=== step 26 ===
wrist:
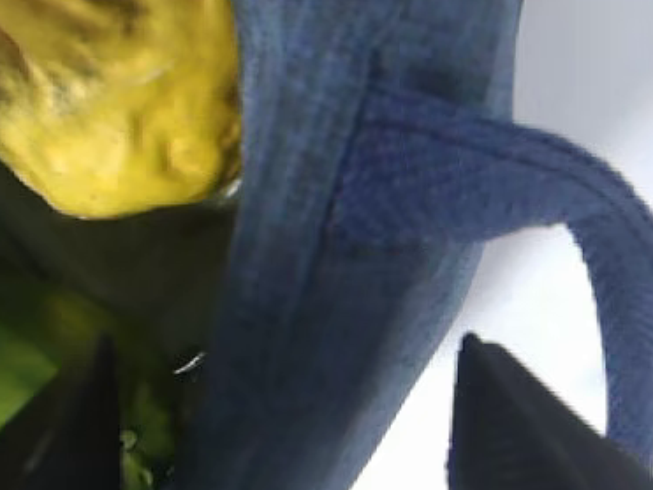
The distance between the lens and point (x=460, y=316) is 0.263 metres.
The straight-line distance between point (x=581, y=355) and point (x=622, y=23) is 0.093 metres.
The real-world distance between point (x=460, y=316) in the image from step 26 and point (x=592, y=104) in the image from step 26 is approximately 0.072 metres.
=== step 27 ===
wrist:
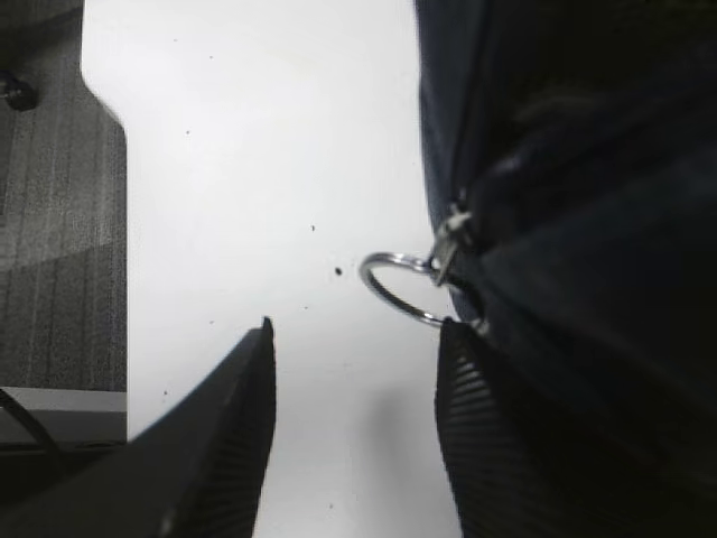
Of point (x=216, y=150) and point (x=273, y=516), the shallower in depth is point (x=273, y=516).
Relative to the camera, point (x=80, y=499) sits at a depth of 0.062 metres.
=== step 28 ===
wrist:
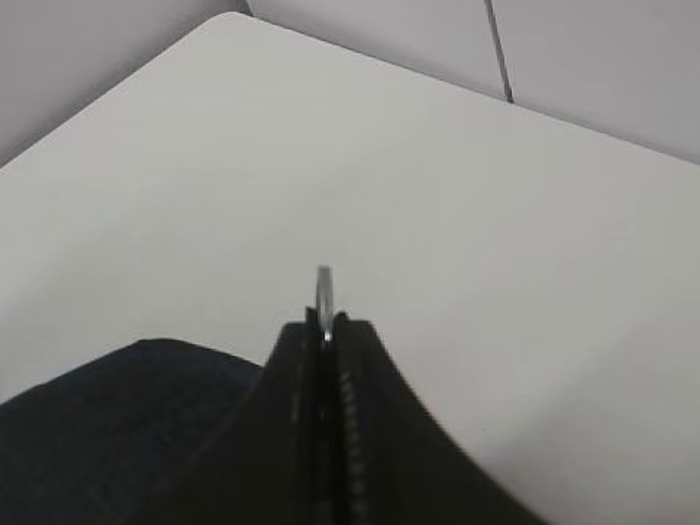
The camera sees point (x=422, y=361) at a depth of 0.373 metres.
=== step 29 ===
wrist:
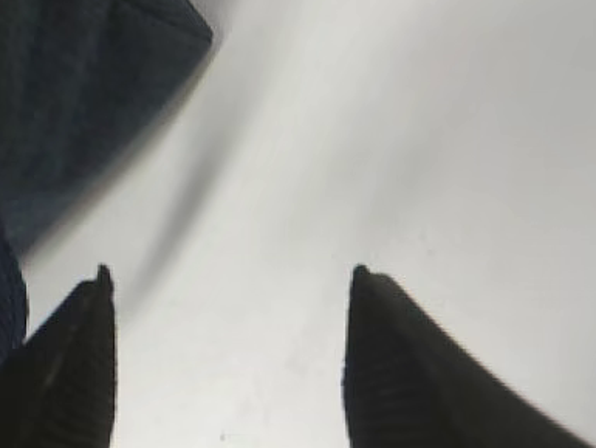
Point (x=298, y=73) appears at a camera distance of 0.297 metres.
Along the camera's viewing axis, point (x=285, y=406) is 0.291 metres out.
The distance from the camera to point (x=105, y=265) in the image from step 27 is 1.153 metres.
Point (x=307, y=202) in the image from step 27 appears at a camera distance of 0.236 metres.
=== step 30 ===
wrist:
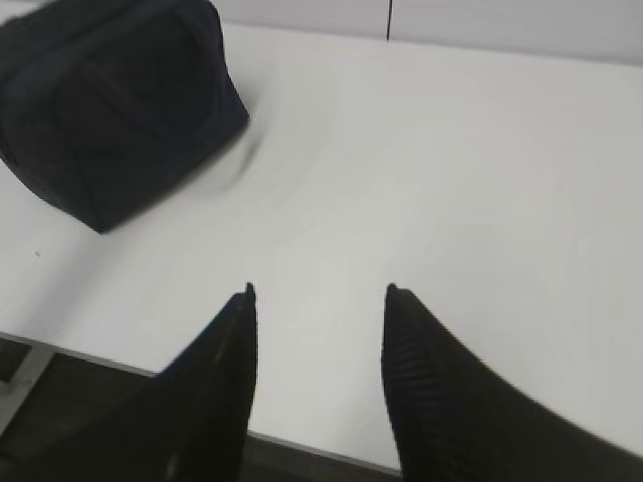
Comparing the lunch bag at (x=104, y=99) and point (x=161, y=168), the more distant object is point (x=161, y=168).
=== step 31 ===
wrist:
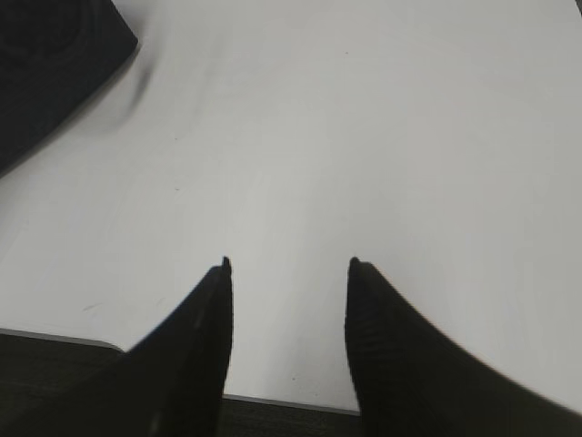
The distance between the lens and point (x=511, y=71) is 0.500 metres.
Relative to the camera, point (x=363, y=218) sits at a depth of 0.392 metres.
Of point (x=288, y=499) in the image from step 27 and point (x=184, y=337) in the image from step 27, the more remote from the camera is point (x=184, y=337) in the image from step 27.
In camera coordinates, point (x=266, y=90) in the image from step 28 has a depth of 0.622 metres.
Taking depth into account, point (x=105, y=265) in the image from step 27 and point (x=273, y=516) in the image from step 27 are 1.102 metres apart.
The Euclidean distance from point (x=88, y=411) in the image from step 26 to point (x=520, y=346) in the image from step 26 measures 0.179 metres.
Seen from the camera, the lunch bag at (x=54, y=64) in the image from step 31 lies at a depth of 0.398 metres.
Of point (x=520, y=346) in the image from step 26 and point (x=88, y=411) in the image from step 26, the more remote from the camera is point (x=520, y=346) in the image from step 26.
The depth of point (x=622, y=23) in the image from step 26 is 0.240 metres.
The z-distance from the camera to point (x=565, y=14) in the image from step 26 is 0.245 metres.
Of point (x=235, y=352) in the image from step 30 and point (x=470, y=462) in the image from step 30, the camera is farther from point (x=235, y=352) in the image from step 30.
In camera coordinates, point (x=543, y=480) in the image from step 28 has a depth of 0.312 metres.
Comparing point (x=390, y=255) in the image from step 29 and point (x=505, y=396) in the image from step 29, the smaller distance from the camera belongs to point (x=505, y=396) in the image from step 29.
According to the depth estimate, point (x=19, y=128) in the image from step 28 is 0.711 metres from the camera.
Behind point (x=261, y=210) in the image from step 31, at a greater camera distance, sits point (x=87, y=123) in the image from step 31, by 0.060 metres.
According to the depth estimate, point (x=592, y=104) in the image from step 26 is 0.245 metres from the camera.
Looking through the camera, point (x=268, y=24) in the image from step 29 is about 0.300 metres away.
